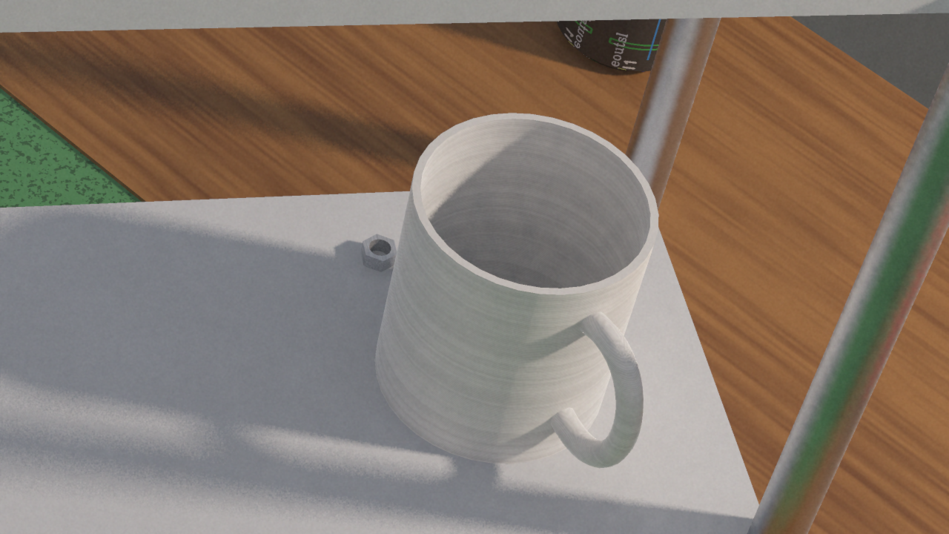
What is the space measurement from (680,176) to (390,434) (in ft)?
0.696

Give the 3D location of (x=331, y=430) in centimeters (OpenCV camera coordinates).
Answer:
(-5.3, 6.1, 88.4)

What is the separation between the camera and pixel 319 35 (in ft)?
3.447

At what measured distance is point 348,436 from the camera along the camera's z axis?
884mm

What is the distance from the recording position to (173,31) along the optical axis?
3.399ft

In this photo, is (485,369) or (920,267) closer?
(920,267)

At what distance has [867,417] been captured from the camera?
0.952 meters

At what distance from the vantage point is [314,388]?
0.896m

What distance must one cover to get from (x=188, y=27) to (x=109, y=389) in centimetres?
28.1

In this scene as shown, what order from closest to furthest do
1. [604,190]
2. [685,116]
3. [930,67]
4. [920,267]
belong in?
[920,267] → [604,190] → [685,116] → [930,67]

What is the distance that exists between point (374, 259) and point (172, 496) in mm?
140

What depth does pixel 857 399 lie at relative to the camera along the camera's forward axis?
807 mm

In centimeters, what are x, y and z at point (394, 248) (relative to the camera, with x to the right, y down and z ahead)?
(-3.2, -0.8, 94.3)

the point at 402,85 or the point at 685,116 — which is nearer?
the point at 685,116

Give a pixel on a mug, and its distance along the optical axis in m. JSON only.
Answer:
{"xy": [505, 337], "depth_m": 0.835}

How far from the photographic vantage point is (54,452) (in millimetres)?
855

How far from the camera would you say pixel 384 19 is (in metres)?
0.641

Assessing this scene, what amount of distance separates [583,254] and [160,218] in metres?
0.170
